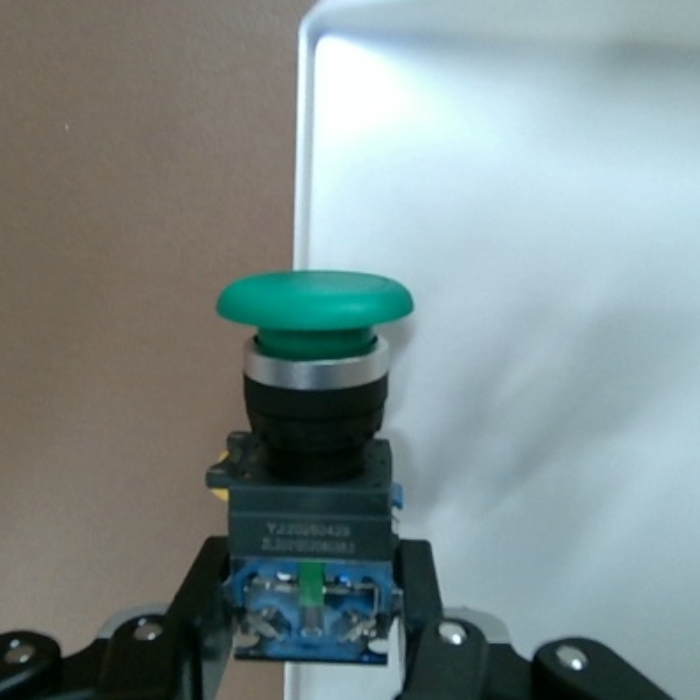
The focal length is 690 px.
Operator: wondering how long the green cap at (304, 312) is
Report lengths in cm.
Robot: 3.7cm.
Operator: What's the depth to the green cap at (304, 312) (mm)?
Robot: 129mm.
